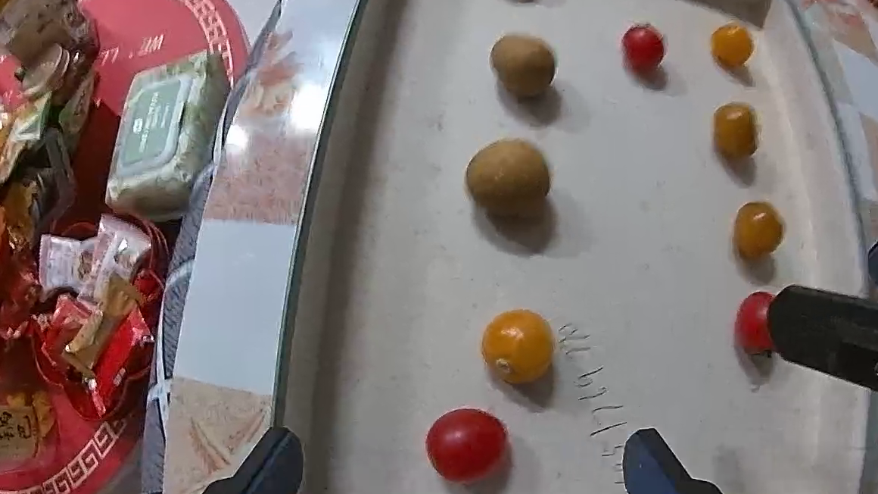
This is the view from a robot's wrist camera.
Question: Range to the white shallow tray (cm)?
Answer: 15.9

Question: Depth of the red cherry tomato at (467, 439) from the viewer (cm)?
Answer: 13.1

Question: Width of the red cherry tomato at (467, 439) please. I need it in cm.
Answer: 2.3

